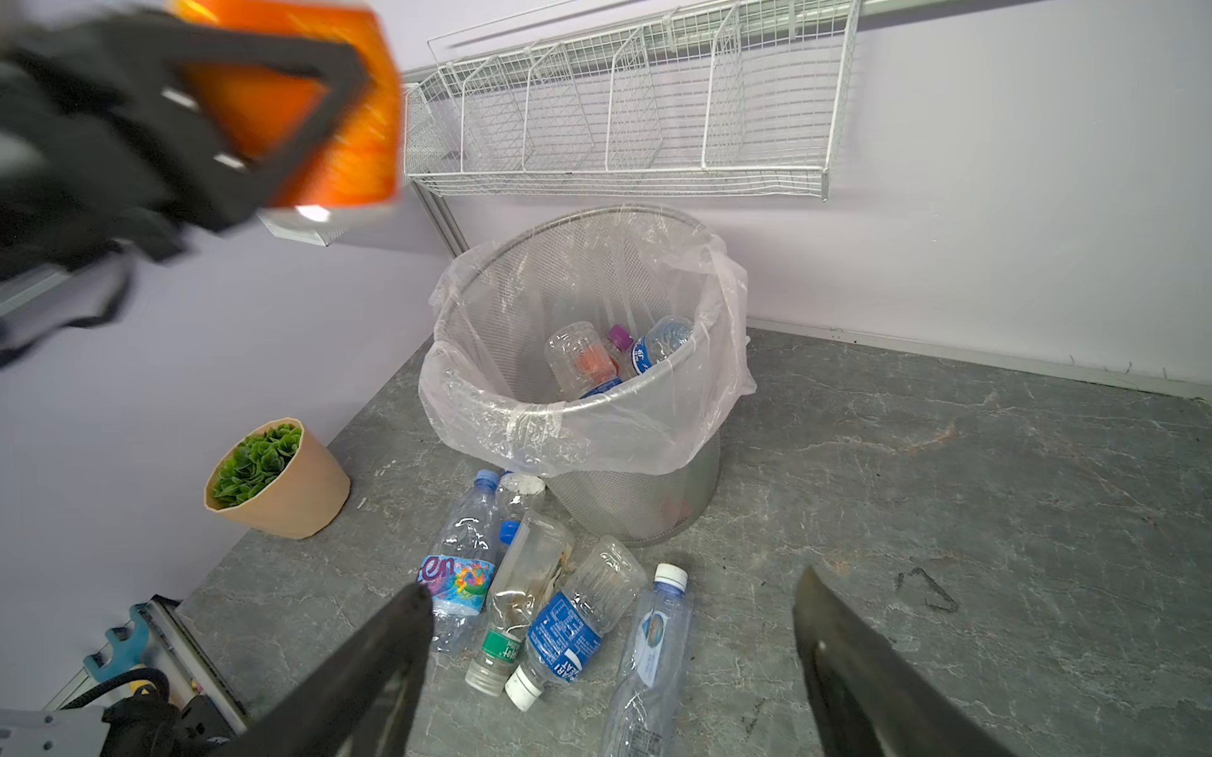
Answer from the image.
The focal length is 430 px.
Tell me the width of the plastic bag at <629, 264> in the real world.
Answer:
Roughly 26.0cm.
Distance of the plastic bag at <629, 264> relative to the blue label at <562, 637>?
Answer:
Roughly 36.0cm.
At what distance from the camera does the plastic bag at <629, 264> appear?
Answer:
Roughly 47.1cm.
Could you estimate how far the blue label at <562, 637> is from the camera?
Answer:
Roughly 40.3cm.
